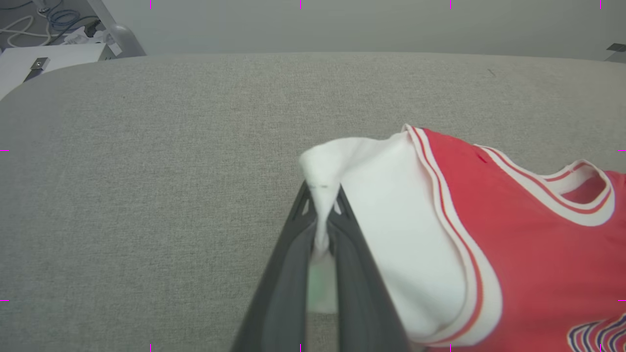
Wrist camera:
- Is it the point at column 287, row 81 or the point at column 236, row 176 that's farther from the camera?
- The point at column 287, row 81.
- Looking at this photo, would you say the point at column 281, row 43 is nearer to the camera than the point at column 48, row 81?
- No.
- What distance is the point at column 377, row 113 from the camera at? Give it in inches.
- 9.9 inches.
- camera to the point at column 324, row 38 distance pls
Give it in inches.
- 20.3 inches.
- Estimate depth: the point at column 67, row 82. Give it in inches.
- 10.4 inches.
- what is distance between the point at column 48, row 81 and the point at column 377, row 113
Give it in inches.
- 15.3 inches.
